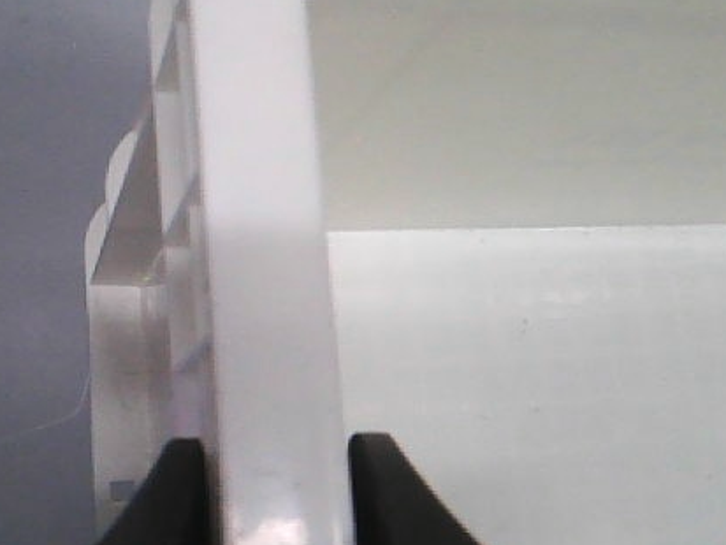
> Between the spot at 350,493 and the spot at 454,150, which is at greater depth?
the spot at 454,150
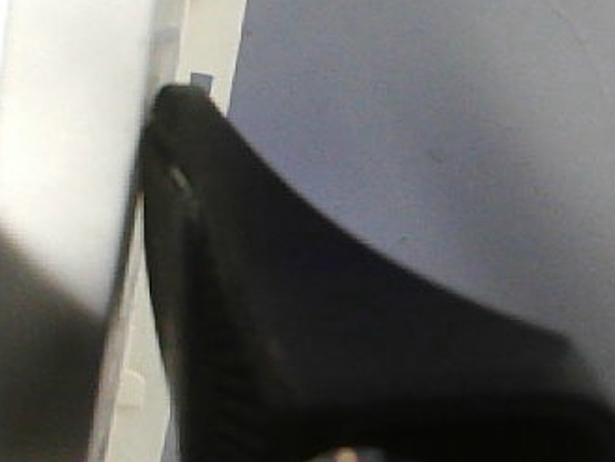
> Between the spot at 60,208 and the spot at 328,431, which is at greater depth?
the spot at 60,208
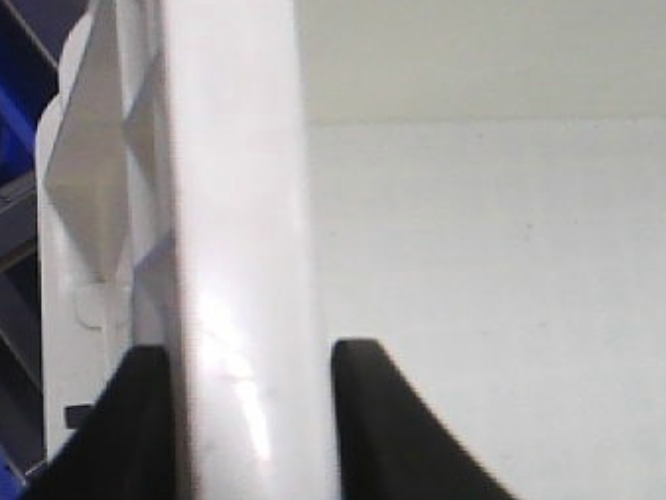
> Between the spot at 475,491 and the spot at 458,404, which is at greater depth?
the spot at 458,404
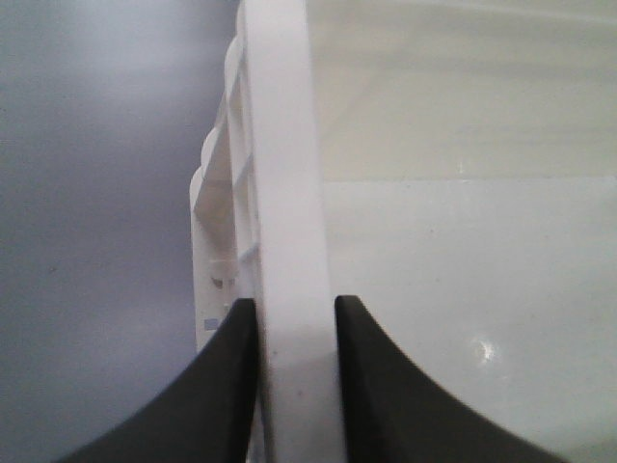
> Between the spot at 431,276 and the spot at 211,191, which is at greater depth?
the spot at 431,276
